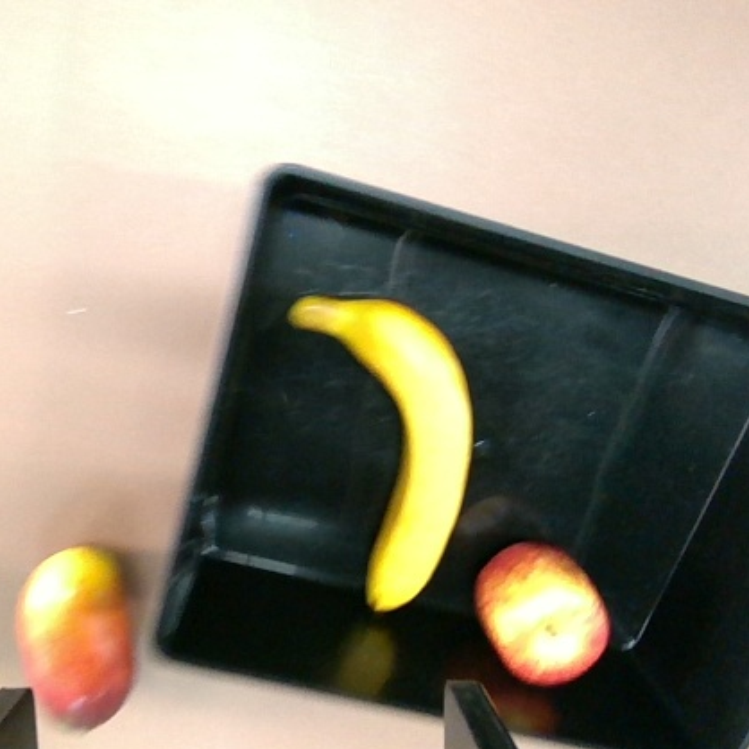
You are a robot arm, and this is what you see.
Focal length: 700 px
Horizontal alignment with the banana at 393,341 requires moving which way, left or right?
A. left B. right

B

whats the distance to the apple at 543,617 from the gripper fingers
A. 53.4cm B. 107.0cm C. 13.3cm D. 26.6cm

D

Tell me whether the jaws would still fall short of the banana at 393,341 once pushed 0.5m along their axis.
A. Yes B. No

B

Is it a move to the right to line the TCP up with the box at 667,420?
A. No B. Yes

B

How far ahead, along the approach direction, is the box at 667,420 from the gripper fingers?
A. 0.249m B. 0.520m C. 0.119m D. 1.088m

A

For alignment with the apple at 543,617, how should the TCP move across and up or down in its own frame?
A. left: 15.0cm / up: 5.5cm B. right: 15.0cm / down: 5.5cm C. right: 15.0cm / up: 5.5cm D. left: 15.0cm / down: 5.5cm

B

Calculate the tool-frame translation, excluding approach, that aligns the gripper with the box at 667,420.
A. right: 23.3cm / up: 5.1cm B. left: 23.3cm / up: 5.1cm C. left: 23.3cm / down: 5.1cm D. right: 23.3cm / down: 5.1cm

A

